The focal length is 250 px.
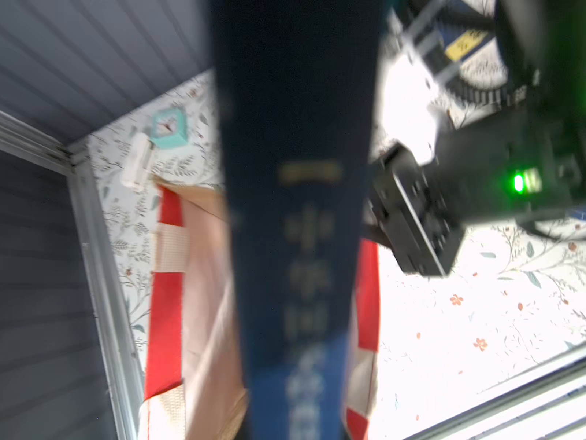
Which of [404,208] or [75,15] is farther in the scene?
[75,15]

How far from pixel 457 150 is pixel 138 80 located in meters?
0.593

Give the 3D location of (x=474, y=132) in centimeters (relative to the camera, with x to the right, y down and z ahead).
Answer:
(8.8, -4.0, 12.1)

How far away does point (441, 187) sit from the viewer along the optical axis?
135 millimetres

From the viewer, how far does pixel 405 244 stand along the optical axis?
0.474ft

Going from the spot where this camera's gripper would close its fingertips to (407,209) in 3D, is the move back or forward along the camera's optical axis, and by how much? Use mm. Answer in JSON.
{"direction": "forward", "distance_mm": 42}

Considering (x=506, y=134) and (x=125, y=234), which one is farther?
(x=125, y=234)

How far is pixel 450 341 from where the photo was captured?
1.236ft

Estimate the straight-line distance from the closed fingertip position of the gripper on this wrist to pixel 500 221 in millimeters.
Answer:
118

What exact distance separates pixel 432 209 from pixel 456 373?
13.95 inches

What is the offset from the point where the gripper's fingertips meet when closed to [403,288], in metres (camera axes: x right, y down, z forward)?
(0.178, 0.052, 0.304)

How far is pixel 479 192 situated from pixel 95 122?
691 mm

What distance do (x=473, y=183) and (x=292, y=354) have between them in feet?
0.401

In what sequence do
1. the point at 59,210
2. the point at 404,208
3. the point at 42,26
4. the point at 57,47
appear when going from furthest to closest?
the point at 59,210
the point at 57,47
the point at 42,26
the point at 404,208

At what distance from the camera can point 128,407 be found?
0.423 meters

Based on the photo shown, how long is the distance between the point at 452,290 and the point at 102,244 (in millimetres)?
641

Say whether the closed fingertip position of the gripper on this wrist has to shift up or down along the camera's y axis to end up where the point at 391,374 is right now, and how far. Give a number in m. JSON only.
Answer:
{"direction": "down", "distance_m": 0.169}

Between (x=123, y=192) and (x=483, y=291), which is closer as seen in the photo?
(x=483, y=291)

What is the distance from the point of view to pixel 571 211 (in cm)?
10.1

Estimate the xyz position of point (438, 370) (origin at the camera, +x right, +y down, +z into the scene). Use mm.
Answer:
(217, 210, 371)

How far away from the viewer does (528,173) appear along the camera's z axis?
0.105 metres

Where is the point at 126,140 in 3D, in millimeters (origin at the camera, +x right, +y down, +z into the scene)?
(-358, -160, 524)

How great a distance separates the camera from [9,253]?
0.395 m

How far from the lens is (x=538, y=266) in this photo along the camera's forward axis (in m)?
0.380

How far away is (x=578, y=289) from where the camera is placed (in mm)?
368

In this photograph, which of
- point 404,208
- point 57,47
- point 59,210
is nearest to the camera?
point 404,208

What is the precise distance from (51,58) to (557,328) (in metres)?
0.889
